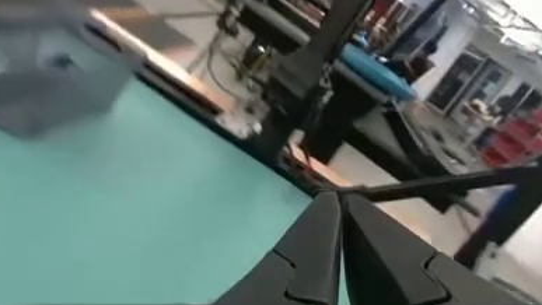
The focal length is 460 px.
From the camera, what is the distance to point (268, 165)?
75.6cm

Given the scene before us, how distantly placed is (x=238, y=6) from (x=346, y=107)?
0.413 meters

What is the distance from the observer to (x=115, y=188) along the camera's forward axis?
505 mm

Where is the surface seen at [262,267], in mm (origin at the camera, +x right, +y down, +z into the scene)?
(-1, 17, 70)

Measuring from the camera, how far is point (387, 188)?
31.23 inches

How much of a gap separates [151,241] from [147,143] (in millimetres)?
194

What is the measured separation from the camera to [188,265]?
469 millimetres

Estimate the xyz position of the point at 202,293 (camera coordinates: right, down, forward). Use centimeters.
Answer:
(-6.5, 13.5, 44.6)

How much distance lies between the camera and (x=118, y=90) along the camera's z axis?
0.617 metres

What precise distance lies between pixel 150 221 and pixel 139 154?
12.8 centimetres

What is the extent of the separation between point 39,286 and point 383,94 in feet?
3.141

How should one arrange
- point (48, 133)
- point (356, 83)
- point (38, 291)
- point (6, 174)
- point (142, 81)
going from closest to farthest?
point (38, 291), point (6, 174), point (48, 133), point (142, 81), point (356, 83)

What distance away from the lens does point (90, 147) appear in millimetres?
542

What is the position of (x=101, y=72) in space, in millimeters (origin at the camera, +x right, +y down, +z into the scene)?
(-199, -95, 543)

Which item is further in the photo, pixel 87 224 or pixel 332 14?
pixel 332 14

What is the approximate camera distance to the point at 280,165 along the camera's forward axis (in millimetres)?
747

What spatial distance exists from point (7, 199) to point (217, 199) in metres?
0.257

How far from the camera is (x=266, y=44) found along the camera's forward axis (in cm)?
123.8

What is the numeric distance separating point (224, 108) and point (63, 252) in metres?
0.472

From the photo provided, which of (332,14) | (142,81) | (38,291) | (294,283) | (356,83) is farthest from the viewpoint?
(356,83)

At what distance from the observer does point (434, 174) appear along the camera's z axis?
3.518 ft

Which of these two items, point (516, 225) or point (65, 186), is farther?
point (516, 225)

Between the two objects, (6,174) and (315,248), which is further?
(6,174)
